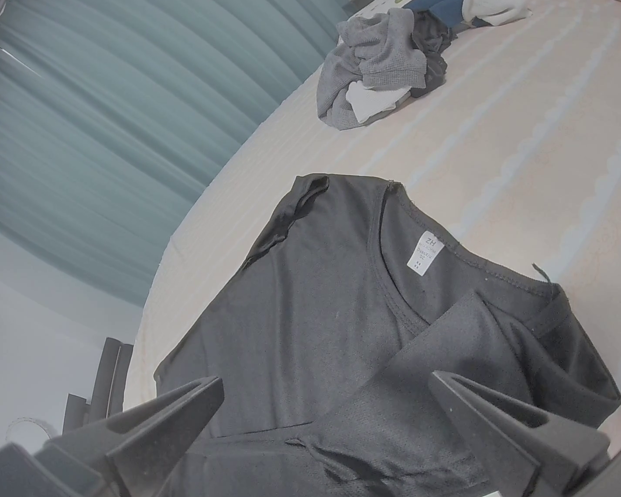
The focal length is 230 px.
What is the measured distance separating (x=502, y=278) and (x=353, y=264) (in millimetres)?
130

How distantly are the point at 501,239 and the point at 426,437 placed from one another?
0.143 m

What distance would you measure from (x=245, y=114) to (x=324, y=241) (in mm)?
1418

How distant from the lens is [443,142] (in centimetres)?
21.7

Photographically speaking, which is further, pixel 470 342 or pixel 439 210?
pixel 439 210

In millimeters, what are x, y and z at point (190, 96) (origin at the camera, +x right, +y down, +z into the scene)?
(-741, -939, 1157)

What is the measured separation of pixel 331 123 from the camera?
0.423 metres

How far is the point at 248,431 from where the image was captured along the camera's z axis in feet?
0.636

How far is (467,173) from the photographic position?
179mm

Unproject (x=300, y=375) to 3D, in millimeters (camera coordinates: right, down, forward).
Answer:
(-10, 119, 192)

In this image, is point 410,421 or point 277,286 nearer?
point 410,421

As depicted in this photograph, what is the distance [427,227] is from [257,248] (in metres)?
0.254

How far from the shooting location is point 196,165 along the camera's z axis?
1441 mm

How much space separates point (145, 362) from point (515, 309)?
34.68 inches

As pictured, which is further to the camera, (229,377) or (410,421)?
(229,377)

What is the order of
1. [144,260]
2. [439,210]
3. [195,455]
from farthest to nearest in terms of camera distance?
[144,260] → [195,455] → [439,210]

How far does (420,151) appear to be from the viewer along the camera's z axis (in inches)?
9.19

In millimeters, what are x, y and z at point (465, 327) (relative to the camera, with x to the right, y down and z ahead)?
(94, 47, 113)

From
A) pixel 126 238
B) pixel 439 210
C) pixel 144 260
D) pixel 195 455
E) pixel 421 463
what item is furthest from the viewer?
pixel 144 260

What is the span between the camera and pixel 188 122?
125.6 cm

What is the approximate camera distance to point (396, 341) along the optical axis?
15.0cm

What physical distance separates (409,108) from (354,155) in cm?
11.2

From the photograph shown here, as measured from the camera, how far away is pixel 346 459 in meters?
0.109
